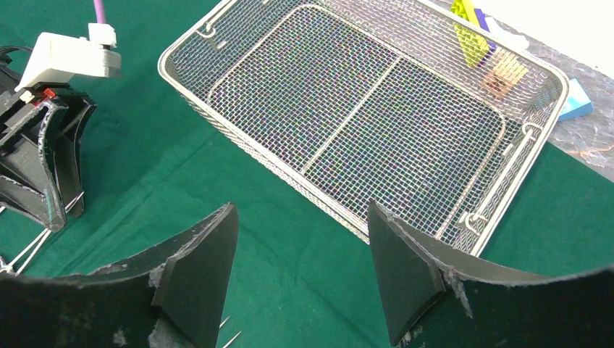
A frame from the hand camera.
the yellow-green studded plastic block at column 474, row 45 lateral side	Right.
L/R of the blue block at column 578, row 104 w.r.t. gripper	Right.
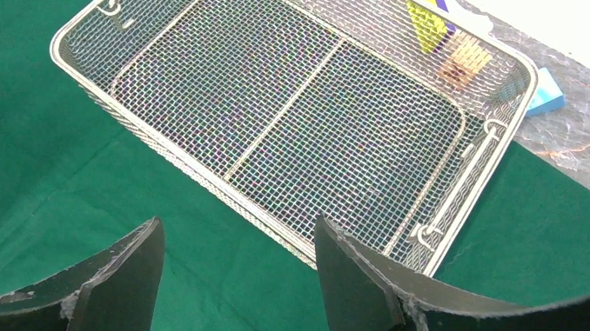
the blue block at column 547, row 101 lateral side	Right.
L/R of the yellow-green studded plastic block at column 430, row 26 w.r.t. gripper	Right.
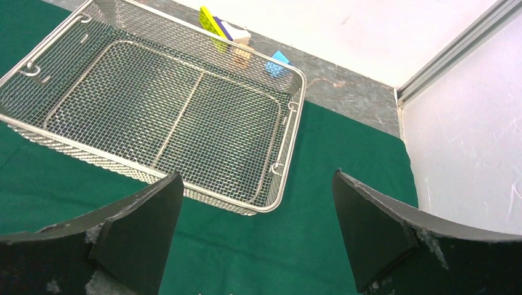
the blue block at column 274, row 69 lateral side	Right.
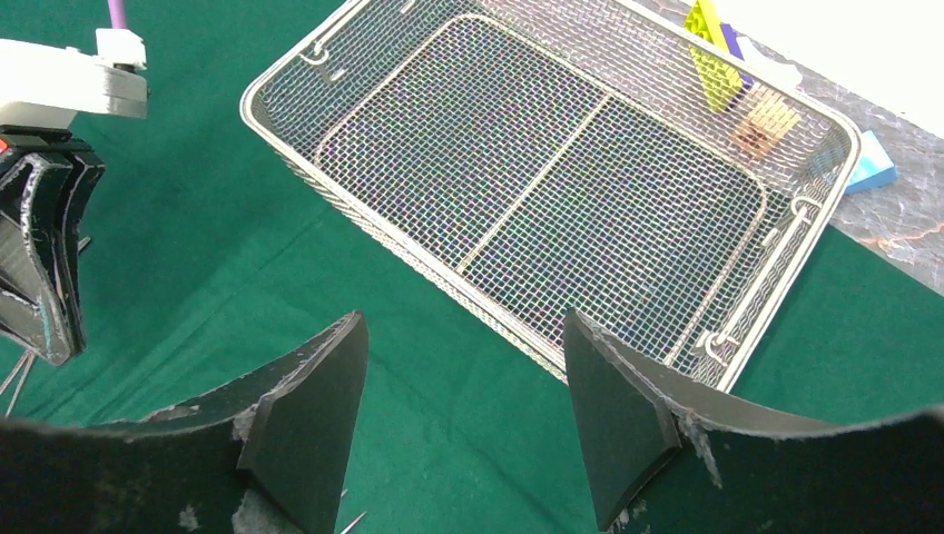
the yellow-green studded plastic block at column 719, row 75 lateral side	Right.
